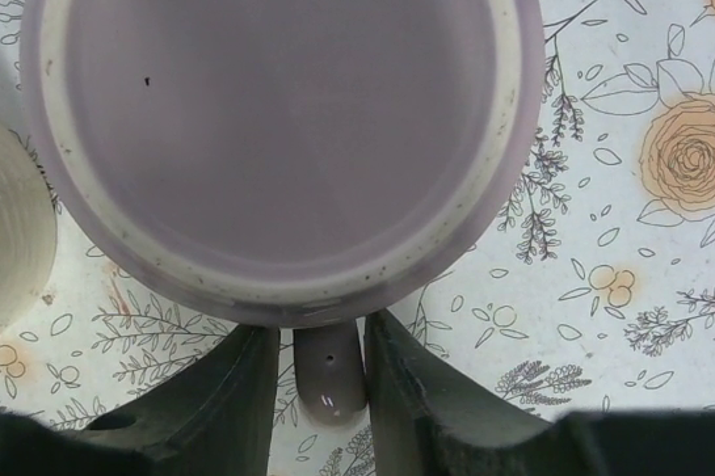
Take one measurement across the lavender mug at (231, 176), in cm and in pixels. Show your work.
Physical span ≈ 9.8 cm
Edge pixels: (51, 176), (518, 176)
Apparent span = 518 - 51 = 467 px
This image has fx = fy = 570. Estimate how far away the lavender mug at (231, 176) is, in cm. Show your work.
Depth = focal length × physical span / apparent span = 570 × 9.8 / 467 = 12.0 cm
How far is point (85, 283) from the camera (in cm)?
20.0
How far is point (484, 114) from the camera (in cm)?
11.5
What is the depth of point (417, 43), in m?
0.12
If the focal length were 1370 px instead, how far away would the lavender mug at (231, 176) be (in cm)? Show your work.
Depth = focal length × physical span / apparent span = 1370 × 9.8 / 467 = 28.7 cm
